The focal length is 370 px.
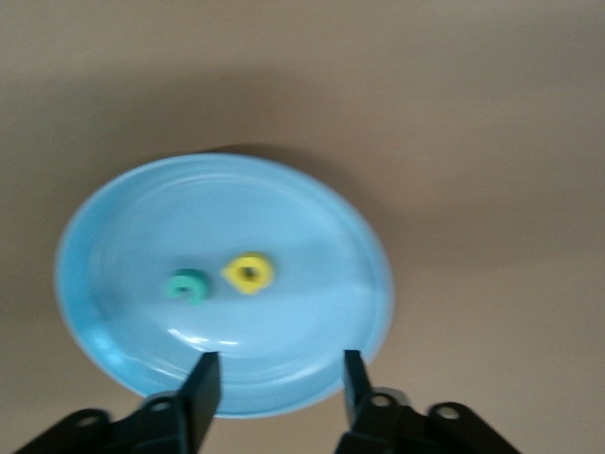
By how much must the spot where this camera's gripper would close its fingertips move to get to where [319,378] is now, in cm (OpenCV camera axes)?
(2.1, 4.5, 10.1)

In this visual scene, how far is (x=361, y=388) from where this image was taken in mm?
125

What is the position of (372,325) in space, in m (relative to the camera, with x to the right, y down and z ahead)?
(0.044, 0.062, 0.239)

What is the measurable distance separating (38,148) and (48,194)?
0.090 ft

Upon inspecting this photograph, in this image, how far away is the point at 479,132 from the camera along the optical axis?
199 mm

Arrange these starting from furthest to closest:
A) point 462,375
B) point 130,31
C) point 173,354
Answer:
point 462,375 → point 173,354 → point 130,31

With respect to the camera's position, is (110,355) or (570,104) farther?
(110,355)

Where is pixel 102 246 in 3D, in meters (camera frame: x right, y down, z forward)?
(-0.119, 0.009, 0.213)

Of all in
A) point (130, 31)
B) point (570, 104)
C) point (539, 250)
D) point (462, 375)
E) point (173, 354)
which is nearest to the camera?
point (130, 31)

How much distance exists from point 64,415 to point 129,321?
0.463 feet

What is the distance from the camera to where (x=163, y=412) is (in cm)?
11.0

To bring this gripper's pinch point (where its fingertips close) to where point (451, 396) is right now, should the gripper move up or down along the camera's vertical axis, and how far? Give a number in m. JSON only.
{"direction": "down", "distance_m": 0.074}

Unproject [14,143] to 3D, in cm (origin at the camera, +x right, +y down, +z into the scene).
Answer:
(-15.7, -4.7, 19.6)

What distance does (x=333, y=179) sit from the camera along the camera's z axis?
0.210 m

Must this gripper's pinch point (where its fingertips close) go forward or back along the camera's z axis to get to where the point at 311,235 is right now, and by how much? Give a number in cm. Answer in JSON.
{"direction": "forward", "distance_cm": 5.4}

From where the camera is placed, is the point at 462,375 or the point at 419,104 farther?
the point at 462,375

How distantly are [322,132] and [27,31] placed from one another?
0.148 meters

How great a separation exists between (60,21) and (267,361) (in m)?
0.231

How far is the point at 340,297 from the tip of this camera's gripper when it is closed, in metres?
0.084

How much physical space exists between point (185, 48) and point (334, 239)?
127mm

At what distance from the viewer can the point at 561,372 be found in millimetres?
291

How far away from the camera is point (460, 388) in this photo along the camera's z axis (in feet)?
0.978

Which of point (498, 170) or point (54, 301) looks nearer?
point (498, 170)

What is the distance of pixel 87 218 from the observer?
198 millimetres

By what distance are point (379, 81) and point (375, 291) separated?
0.122m

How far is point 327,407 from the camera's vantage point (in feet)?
0.997

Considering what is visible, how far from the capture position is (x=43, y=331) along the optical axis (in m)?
0.260
